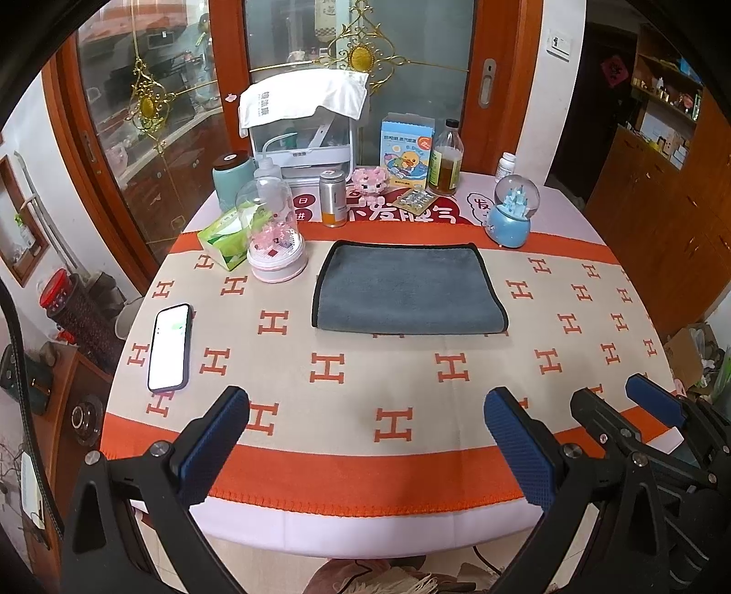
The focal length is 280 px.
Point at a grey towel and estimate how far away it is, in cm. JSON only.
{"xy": [371, 287], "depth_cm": 44.9}
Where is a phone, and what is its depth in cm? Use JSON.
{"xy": [166, 374], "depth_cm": 34.9}
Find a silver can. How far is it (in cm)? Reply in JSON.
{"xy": [333, 198], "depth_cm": 51.0}
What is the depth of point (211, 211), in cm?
62.2
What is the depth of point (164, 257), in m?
1.115
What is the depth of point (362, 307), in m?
0.413
